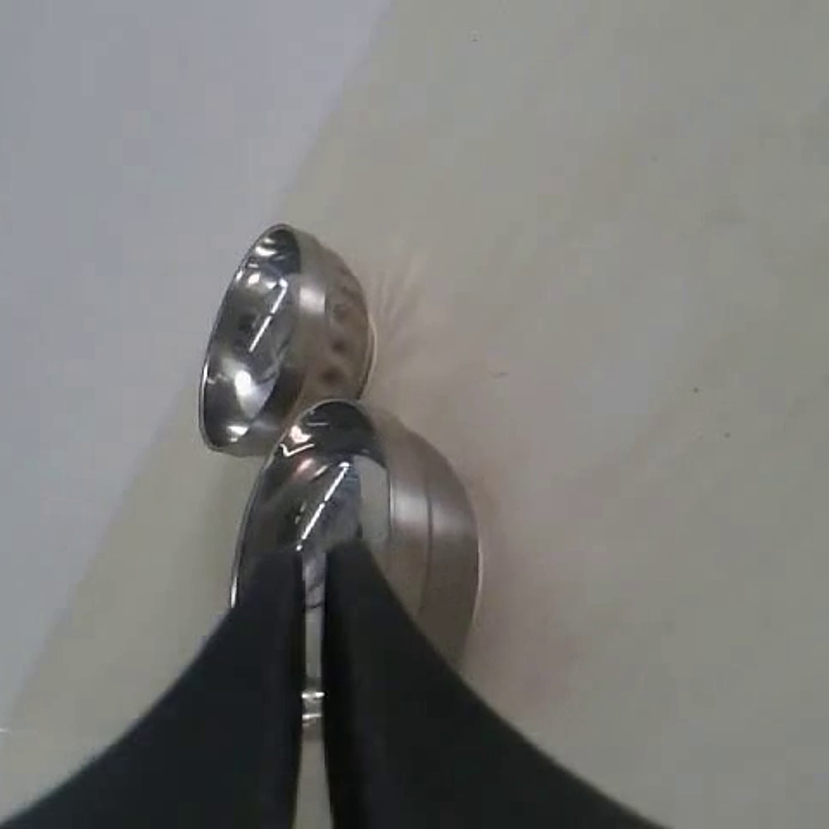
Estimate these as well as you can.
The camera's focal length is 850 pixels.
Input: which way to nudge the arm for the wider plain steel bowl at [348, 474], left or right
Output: right
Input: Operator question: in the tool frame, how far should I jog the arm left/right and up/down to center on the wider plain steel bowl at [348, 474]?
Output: 1.9 centimetres right, then 10.1 centimetres down
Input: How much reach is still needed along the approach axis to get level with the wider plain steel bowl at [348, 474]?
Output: 24.3 centimetres
